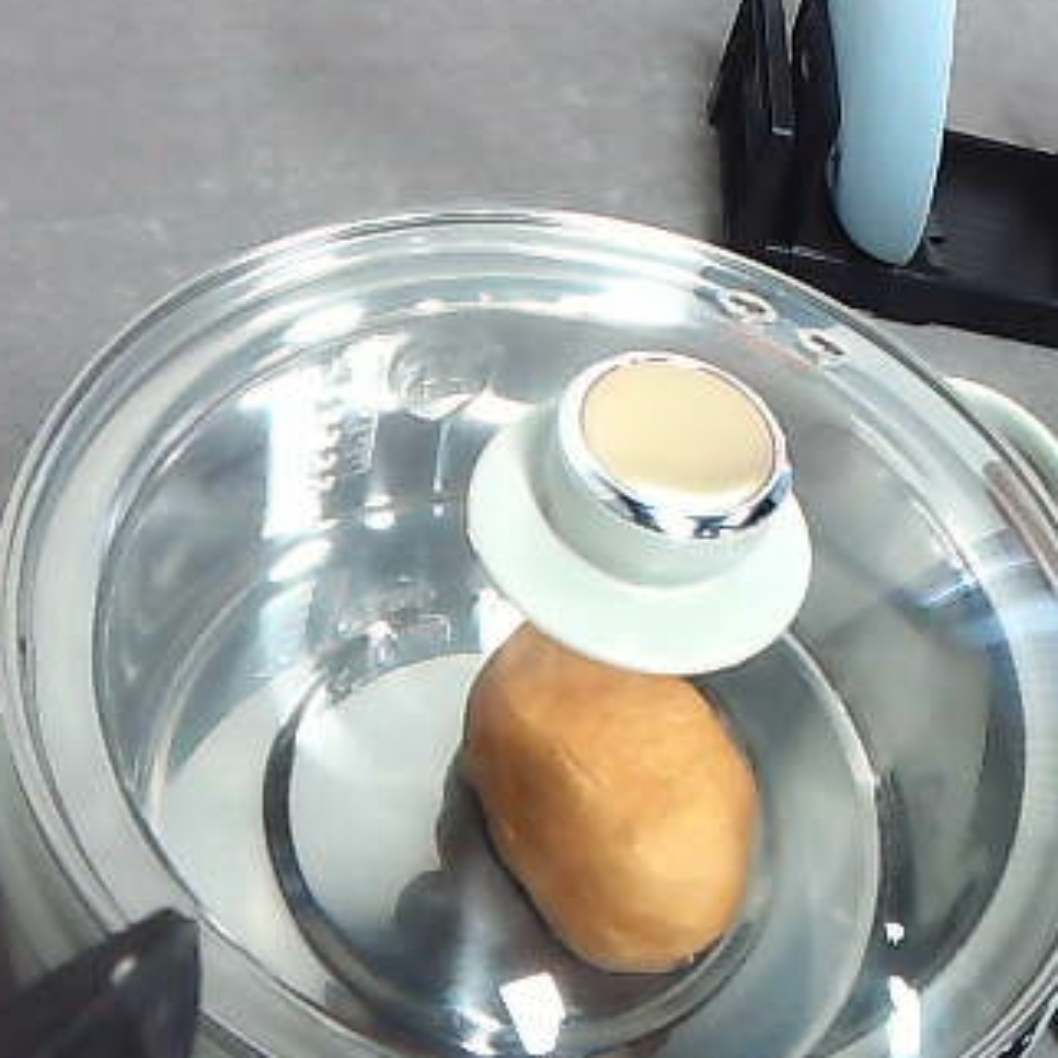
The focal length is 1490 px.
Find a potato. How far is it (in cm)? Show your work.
Location: (616, 786)
Edges: (509, 640), (714, 938)
Size in pixels = sqrt((714 - 509)^2 + (938 - 640)^2) = 362 px
Physical size ≈ 8.7 cm
Distance from the camera = focal length * physical size / size in pixels = 1490 * 8.7 / 362 = 35.8 cm
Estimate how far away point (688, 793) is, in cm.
35.1
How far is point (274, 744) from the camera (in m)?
0.395
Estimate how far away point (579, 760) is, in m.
0.349
